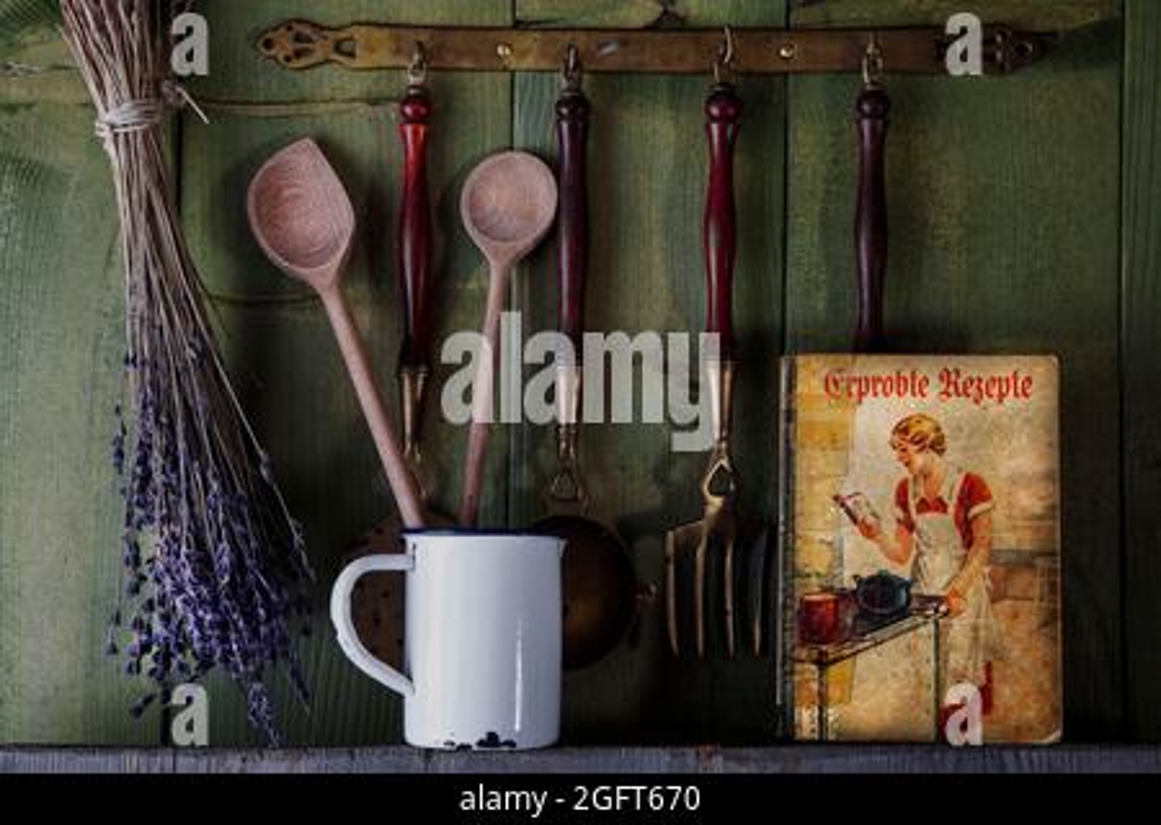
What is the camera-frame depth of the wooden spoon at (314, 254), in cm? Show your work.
Edge pixels: (252, 177), (424, 523)
True size across the view ~ 26.1 cm
Size in the image = sqrt((424 - 252)**2 + (523 - 177)**2) = 386 px
Focal length ~ 1780 px
Depth = focal length * true size / size in the image = 1780 * 26.1 / 386 = 120.4 cm
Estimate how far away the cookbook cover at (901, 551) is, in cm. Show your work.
Edge pixels: (918, 355), (918, 742)
True size across the view ~ 24.2 cm
Size in the image = 742 - 355 = 387 px
Depth = focal length * true size / size in the image = 1780 * 24.2 / 387 = 111.3 cm
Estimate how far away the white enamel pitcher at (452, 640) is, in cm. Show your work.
Edge pixels: (329, 619), (561, 619)
True size across the view ~ 13.8 cm
Size in the image = 561 - 329 = 232 px
Depth = focal length * true size / size in the image = 1780 * 13.8 / 232 = 105.9 cm
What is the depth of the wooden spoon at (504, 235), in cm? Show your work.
Edge pixels: (473, 165), (473, 525)
True size across the view ~ 24.5 cm
Size in the image = 525 - 165 = 360 px
Depth = focal length * true size / size in the image = 1780 * 24.5 / 360 = 121.1 cm
